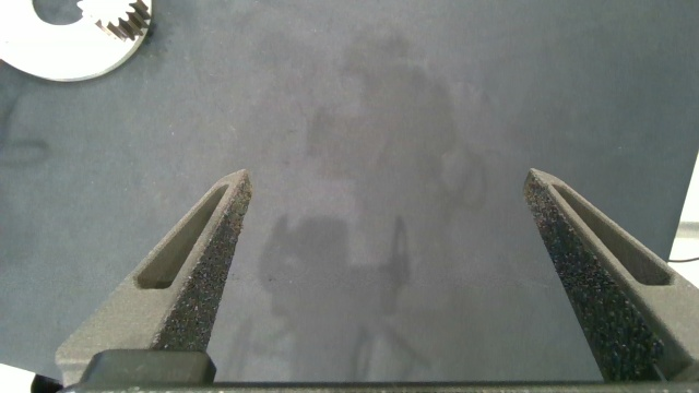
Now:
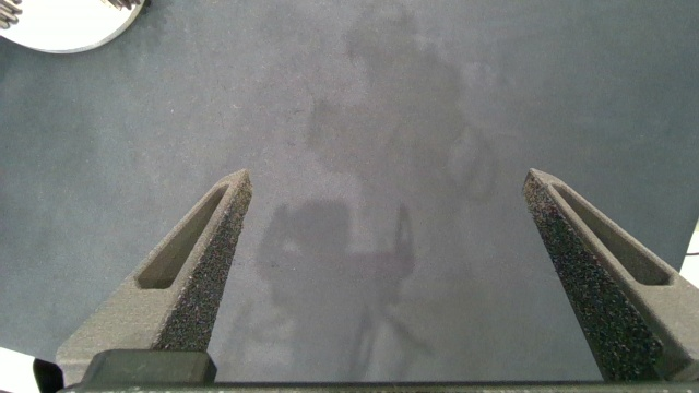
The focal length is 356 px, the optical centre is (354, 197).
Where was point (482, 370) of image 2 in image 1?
[476, 378]
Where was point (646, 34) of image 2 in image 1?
[618, 53]
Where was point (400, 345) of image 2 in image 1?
[395, 355]
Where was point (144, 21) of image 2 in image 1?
[146, 50]
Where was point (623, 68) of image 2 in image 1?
[599, 84]
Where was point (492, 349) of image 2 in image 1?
[485, 358]
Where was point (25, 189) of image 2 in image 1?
[32, 211]
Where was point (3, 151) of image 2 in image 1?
[12, 175]
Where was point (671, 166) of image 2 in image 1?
[649, 176]
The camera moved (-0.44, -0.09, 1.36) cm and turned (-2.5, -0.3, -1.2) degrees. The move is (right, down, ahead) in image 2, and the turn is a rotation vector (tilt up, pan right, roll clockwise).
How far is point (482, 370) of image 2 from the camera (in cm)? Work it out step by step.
In image 1: (476, 378)
Lens distortion: small
With the camera's turn undone = (476, 378) rotated by (2.5, 0.3, 1.2) degrees = (472, 362)
Parallax in x = 472 - 482 = -10 px
Pixels from centre = 472 - 354 = 118 px
Depth = (focal length × move right - pixels from centre × move ahead) / parallax = (356 × (-0.44) - 118 × 1.36) / (-10) = (-156.64 - 160.48) / (-10) = -317.12 / (-10) = 31.7 cm
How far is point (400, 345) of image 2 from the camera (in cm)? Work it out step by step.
In image 1: (395, 355)
Lens distortion: small
With the camera's turn undone = (395, 355) rotated by (2.5, 0.3, 1.2) degrees = (393, 338)
Parallax in x = 393 - 400 = -7 px, too small to triangulate
Depth ≈ 30.4 cm
